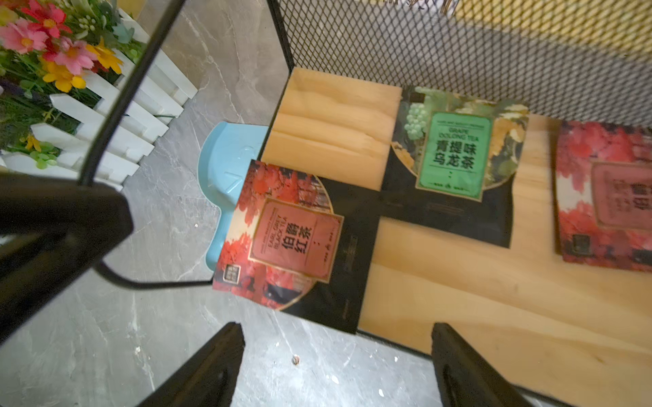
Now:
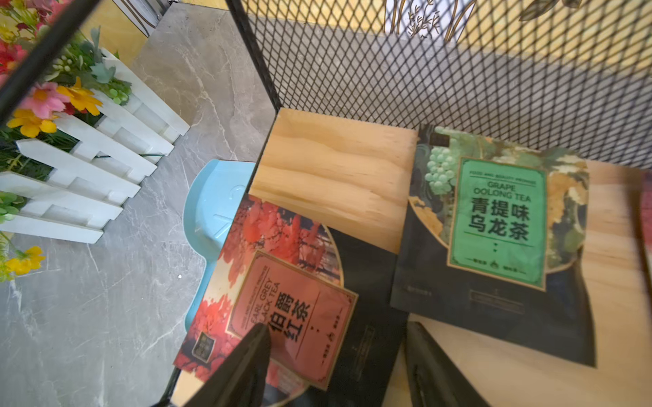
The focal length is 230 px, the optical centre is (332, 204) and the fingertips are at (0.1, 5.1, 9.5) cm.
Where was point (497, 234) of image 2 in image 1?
[452, 165]
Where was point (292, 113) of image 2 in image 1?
[303, 71]
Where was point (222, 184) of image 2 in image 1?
[231, 145]
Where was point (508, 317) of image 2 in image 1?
[452, 218]
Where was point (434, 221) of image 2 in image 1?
[408, 158]
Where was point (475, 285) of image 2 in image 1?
[433, 199]
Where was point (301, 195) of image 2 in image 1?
[311, 140]
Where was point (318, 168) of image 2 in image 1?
[325, 116]
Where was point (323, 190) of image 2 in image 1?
[329, 133]
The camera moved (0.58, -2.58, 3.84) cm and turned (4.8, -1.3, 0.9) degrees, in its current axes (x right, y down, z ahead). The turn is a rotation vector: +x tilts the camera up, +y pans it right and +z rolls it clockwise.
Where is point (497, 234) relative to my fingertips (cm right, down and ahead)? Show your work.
In image 1: (452, 165)
Lens distortion: small, but non-square pixels can throw off triangulation
Depth ≈ 9.2 cm
Right of the camera = (x - centre x) * depth / focal length = (497 - 332) * 9.2 / 230 = 6.6 cm
Down from the camera = (y - centre y) * depth / focal length = (234 - 204) * 9.2 / 230 = 1.2 cm
From the fingertips = (right, down, depth) - fingertips = (6.6, 1.2, 9.2) - (0.1, 5.1, 9.5) = (6.5, -3.9, -0.3) cm
Would the fingertips close on that exact spot? no
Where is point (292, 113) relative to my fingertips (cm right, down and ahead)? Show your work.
In image 1: (303, 71)
Lens distortion: small, but non-square pixels can throw off triangulation
Depth ≈ 12.4 cm
Right of the camera ≈ -2.2 cm
Down from the camera ≈ -4.6 cm
From the fingertips = (right, down, depth) - fingertips = (-2.2, -4.6, 12.4) - (0.1, 5.1, 9.5) = (-2.3, -9.7, 2.9) cm
Would the fingertips close on that exact spot? no
